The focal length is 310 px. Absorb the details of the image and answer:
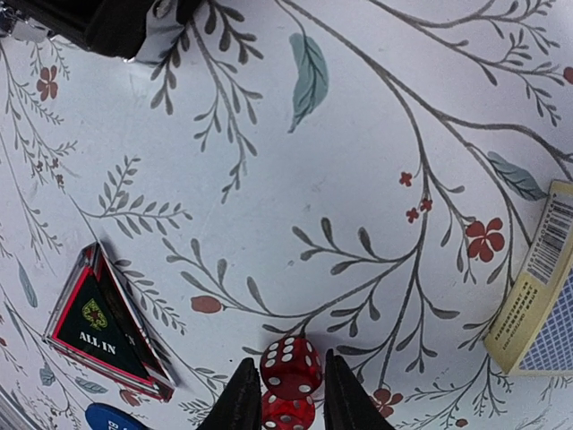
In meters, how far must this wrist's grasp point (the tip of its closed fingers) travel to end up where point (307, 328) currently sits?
0.016

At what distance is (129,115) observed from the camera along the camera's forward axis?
84mm

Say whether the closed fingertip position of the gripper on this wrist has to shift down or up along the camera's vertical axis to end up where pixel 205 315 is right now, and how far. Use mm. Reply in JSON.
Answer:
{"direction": "up", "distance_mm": 17}

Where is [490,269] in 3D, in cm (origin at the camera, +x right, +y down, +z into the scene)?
(6.7, 1.9, 8.5)

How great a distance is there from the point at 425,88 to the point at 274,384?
0.322 feet

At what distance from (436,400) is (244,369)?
8.4 centimetres

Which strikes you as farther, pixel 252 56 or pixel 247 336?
pixel 247 336

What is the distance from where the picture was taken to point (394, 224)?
0.085 m

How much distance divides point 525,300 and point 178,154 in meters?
0.120

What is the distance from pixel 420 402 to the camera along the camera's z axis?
0.101 metres

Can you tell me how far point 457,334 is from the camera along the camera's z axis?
0.092 metres

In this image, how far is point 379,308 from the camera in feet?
0.301

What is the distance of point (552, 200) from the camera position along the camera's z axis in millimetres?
74

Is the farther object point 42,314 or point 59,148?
point 42,314

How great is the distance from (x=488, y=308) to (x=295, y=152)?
0.086m

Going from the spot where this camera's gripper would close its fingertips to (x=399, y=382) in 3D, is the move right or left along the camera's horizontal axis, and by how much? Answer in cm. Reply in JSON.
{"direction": "right", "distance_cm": 4.1}

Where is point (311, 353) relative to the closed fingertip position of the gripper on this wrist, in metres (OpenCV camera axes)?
(0.006, -0.008, -0.004)

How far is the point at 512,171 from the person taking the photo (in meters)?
0.077

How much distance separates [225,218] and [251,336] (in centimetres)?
4.2

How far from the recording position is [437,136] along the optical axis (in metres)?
0.077

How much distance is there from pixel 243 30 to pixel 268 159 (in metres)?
0.038

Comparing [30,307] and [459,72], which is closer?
[459,72]

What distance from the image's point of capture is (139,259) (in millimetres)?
95

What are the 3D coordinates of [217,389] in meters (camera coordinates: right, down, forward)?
(-0.029, 0.071, 0.107)

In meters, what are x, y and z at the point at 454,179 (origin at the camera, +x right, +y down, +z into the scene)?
(0.049, -0.010, 0.080)
